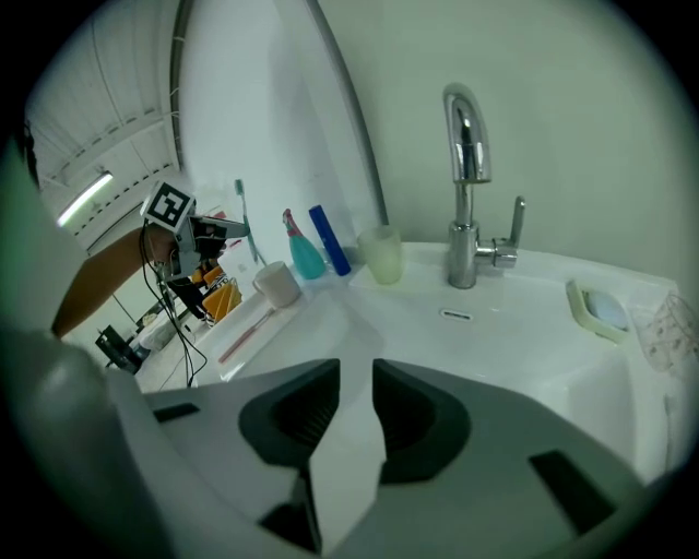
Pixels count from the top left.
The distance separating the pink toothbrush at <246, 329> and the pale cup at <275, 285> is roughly 14 cm.
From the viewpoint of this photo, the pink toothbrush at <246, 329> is 36 cm away.
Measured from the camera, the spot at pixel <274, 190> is 54 cm away.
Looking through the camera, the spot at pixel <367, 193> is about 43 cm away.
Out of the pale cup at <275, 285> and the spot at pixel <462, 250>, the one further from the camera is the pale cup at <275, 285>.
